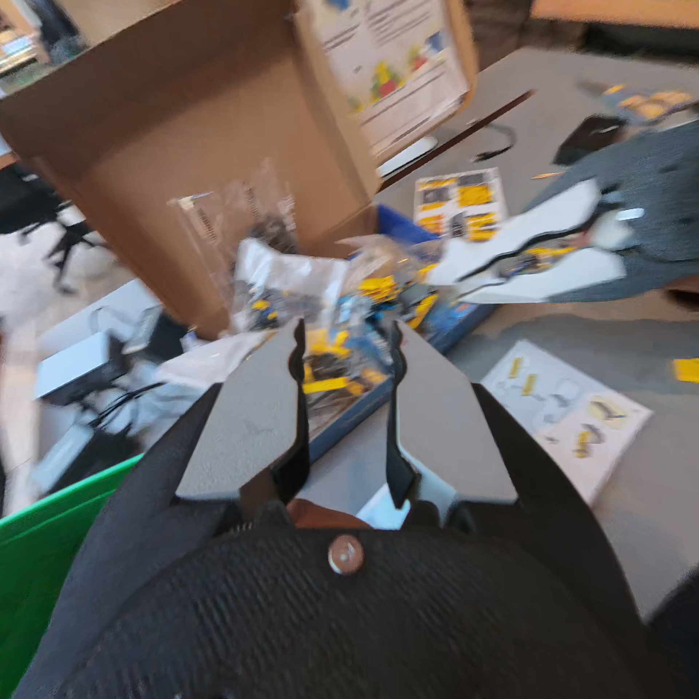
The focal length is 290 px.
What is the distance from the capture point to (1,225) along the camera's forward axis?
141.2 cm

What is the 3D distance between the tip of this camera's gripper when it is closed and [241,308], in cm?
25.7

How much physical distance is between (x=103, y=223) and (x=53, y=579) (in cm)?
37.4

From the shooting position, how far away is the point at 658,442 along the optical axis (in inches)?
10.35

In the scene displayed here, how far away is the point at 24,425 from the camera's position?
1.369m

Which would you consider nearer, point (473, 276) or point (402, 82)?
point (473, 276)

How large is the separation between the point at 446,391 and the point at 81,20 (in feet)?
2.570

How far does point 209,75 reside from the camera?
0.328 m

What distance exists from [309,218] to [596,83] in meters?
0.632

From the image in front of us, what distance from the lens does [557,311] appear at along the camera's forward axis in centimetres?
34.7

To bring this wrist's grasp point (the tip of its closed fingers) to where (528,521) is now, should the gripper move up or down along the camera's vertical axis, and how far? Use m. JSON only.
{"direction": "down", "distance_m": 0.049}

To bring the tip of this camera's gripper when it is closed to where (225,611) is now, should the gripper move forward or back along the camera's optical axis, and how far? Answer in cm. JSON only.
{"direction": "back", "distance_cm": 10.9}

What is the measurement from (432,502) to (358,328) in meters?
0.272

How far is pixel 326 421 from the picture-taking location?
31.7 cm

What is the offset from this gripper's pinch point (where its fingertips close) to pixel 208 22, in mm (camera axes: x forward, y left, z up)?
(145, 142, 316)

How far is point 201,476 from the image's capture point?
66mm

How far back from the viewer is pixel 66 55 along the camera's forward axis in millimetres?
1528

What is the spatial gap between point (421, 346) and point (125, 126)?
41.6 cm

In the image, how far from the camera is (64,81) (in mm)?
265

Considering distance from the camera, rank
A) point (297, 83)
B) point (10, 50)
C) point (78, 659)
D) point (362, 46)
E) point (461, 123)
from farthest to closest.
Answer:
point (10, 50)
point (461, 123)
point (362, 46)
point (297, 83)
point (78, 659)

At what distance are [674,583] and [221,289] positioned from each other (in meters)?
0.506

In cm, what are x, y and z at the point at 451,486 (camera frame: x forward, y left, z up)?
(6.4, -2.2, -3.0)

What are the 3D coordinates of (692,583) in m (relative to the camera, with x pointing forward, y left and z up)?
(0.216, -0.253, -0.172)

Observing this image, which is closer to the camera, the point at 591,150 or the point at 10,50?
the point at 591,150

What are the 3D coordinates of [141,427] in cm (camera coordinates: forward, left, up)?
(39.0, 27.6, -10.4)

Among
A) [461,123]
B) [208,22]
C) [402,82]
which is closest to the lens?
[208,22]

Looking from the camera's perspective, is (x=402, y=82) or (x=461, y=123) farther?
(x=461, y=123)
